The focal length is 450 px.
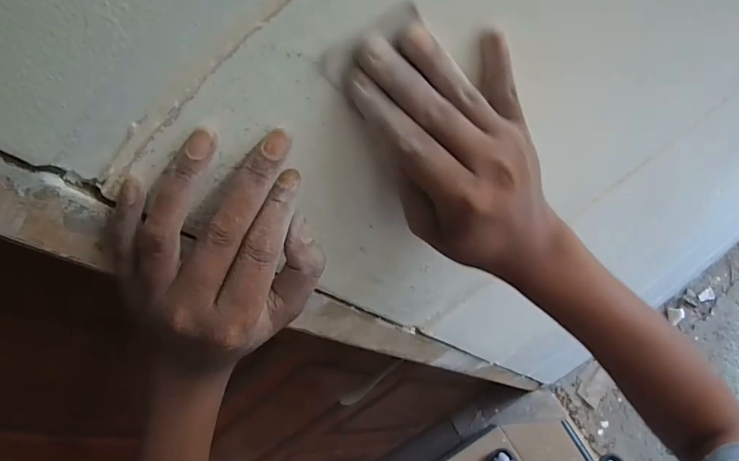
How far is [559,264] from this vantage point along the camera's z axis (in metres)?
0.246

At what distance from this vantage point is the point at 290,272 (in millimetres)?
214

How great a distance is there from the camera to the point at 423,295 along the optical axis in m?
0.377

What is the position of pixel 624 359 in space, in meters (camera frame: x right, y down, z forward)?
(0.165, 0.079, 0.250)

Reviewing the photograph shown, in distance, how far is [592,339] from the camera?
0.844 ft

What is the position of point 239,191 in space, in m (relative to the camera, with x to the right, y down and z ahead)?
(-0.052, -0.017, 0.176)

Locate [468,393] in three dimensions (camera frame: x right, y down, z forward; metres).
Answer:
(0.305, 0.500, 1.307)

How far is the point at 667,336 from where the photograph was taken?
24.2 cm

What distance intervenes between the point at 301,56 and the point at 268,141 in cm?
3.8

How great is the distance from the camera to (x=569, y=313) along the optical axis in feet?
0.834

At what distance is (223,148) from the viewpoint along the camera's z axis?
17.9 cm

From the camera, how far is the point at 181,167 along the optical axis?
16.2cm

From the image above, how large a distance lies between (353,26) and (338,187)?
0.311 feet

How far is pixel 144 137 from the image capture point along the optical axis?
15.5 cm
